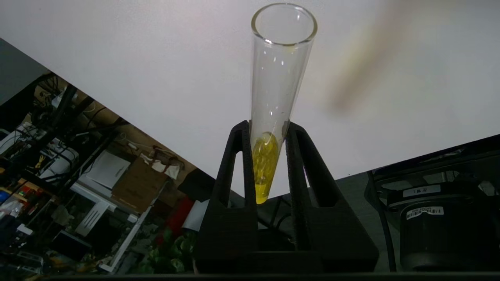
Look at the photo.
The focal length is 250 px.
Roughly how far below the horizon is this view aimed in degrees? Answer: 35°
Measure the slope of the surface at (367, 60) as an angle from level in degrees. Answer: 0°
